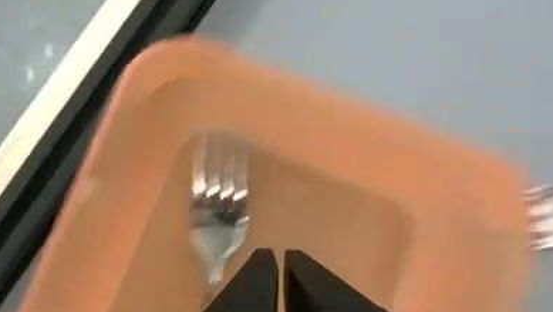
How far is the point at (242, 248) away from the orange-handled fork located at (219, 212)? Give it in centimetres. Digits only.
1.8

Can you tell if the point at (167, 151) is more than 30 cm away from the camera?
no

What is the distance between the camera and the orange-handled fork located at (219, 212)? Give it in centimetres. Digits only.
18.4

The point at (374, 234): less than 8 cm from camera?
no

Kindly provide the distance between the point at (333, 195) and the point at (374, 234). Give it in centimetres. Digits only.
2.3

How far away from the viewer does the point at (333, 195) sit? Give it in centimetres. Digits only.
19.4

